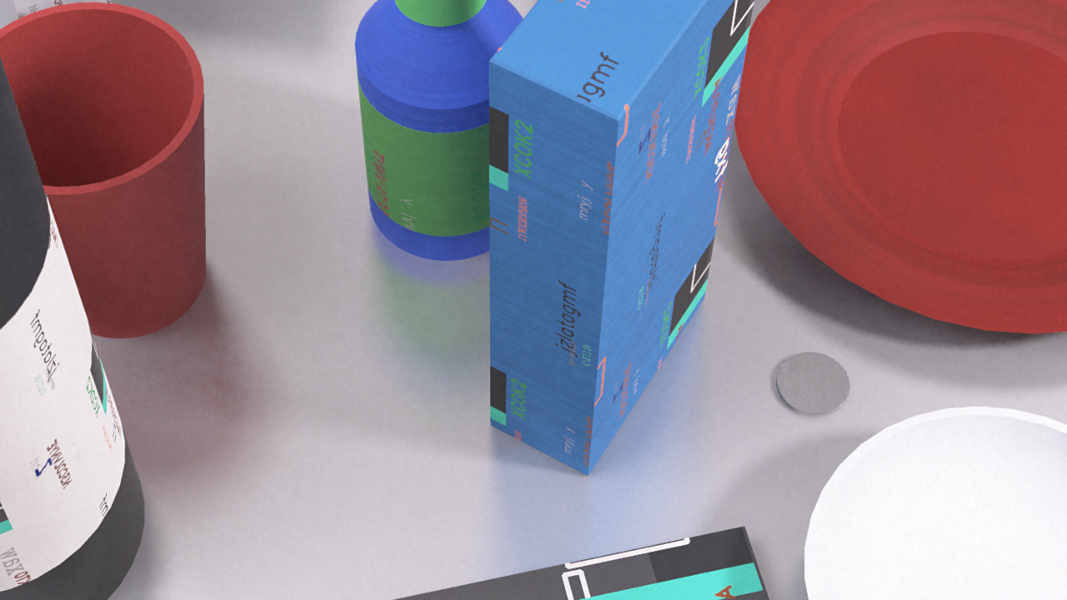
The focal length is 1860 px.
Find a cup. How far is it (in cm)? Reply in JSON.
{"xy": [107, 127], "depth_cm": 63.5}
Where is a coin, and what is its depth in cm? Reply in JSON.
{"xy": [813, 384], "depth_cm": 63.3}
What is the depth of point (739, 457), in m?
0.619
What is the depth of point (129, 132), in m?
0.636
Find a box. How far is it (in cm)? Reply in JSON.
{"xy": [603, 205], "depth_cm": 49.2}
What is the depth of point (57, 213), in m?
0.565
